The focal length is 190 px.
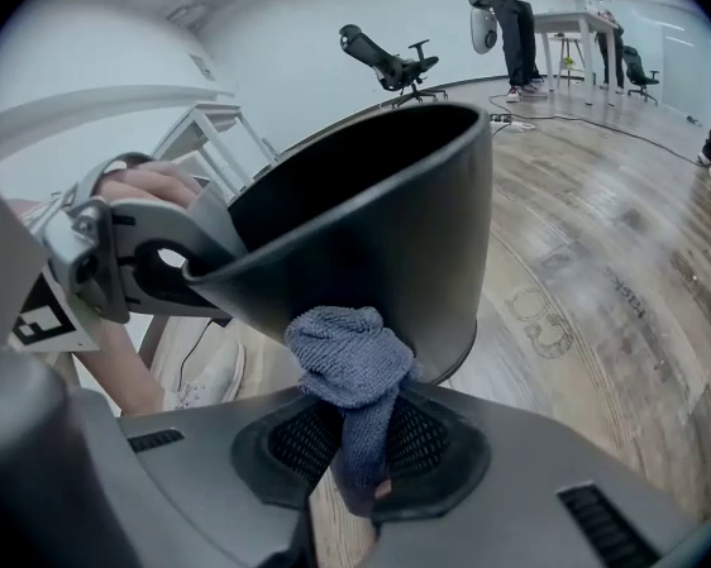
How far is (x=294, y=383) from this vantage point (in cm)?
30.7

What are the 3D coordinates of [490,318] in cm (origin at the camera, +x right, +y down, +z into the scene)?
(19.0, 4.8, 23.3)

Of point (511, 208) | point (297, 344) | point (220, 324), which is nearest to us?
point (297, 344)

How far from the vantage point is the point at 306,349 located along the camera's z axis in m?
0.080

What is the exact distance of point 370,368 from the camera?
0.244 feet

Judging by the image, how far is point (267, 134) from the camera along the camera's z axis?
263.2 cm

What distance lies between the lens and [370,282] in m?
0.070

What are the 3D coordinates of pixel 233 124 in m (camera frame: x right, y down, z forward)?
(-1.053, -1.349, 1.200)

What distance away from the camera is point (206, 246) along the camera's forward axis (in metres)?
0.102

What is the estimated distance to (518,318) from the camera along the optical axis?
21.3 cm

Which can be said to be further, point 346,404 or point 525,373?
point 525,373

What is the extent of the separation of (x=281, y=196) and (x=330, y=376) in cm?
19.2

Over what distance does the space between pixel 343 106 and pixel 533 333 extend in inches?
151.35

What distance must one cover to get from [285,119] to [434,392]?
153.07 inches

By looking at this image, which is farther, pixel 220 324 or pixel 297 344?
pixel 220 324

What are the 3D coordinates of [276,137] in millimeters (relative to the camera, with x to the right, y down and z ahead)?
(-1371, -2496, 2693)

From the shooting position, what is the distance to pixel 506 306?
23.0 cm

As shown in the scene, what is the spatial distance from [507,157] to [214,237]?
2.467 ft

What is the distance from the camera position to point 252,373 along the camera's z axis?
0.359 m

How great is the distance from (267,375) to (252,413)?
0.338 m

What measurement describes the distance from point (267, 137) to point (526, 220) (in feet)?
12.565

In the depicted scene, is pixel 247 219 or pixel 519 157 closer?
pixel 247 219

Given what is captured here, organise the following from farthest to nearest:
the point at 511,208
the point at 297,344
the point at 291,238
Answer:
the point at 511,208, the point at 297,344, the point at 291,238
